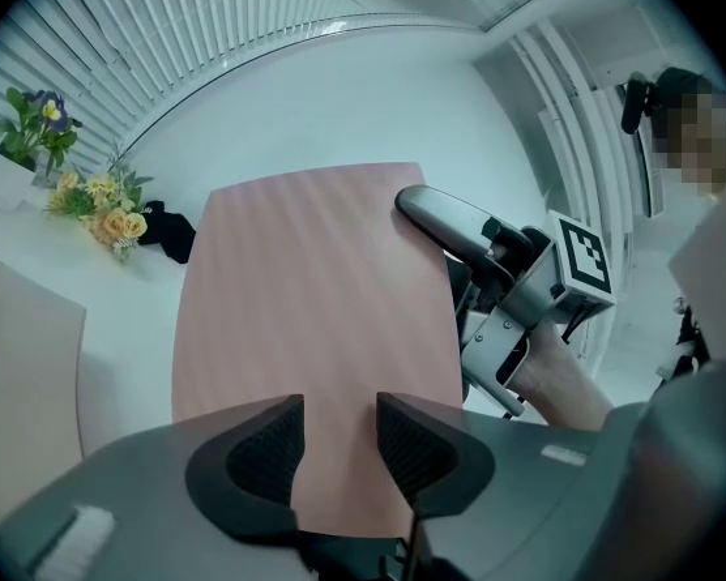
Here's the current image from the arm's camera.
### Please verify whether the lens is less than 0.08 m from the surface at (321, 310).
nope

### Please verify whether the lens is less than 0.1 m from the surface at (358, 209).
nope

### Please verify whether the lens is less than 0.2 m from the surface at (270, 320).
yep

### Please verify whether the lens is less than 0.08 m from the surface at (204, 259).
nope

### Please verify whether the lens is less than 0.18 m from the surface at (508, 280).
yep

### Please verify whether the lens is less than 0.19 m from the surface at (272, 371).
yep

